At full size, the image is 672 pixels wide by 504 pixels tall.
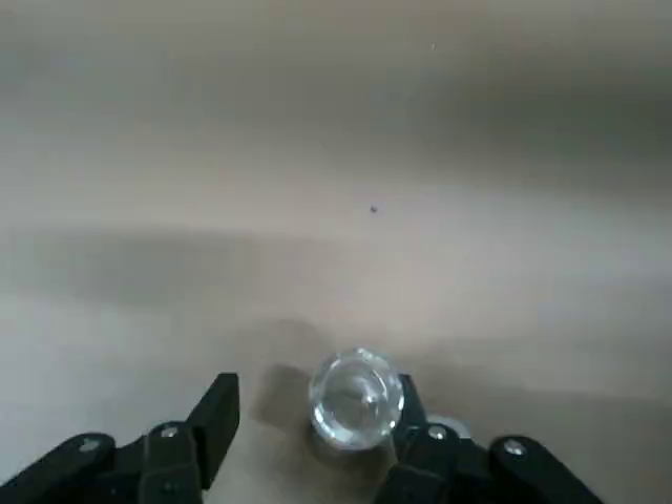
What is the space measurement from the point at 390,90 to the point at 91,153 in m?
0.168

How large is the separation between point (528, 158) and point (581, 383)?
11.6cm

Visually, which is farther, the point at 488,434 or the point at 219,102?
the point at 219,102

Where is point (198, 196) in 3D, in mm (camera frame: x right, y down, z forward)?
(-71, -31, 207)

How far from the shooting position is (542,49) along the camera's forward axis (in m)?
0.248

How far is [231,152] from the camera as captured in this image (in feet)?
0.714

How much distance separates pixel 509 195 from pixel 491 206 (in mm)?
12

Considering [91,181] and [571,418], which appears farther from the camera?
[91,181]

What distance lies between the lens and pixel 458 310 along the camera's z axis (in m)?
0.185

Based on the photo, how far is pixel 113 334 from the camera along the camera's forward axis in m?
0.180

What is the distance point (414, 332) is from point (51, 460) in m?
0.133

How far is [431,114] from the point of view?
0.228 m

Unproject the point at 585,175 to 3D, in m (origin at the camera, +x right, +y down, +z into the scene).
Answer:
(0.130, -0.043, 0.213)

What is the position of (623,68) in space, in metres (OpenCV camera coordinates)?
(0.171, -0.114, 0.242)

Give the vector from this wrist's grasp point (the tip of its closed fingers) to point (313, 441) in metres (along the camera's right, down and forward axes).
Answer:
(-0.002, 0.023, 0.008)

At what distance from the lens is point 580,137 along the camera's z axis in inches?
8.77

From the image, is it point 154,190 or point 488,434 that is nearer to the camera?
point 488,434

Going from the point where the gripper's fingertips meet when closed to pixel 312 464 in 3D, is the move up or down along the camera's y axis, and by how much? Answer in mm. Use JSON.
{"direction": "down", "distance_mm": 31}

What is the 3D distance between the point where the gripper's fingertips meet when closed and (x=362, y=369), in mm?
20

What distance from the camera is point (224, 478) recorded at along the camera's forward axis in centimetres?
15.8

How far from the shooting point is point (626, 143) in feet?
0.726

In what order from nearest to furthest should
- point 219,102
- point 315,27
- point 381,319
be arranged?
point 381,319 < point 219,102 < point 315,27

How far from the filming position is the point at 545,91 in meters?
0.235

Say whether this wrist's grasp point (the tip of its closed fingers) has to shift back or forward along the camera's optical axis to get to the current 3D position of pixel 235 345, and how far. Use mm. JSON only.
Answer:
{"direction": "forward", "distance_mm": 22}

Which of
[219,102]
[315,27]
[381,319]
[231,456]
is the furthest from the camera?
[315,27]

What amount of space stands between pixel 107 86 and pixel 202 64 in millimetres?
56

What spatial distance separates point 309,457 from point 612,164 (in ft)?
0.694
